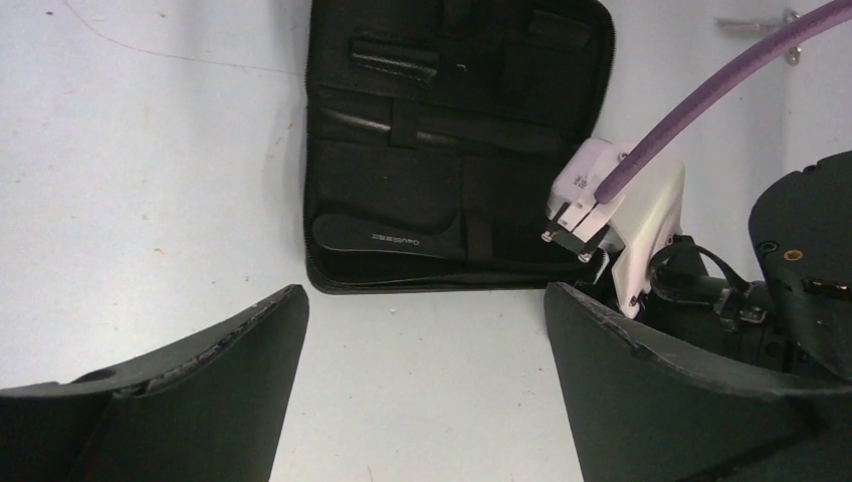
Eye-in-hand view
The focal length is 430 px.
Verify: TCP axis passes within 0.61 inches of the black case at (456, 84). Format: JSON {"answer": false}
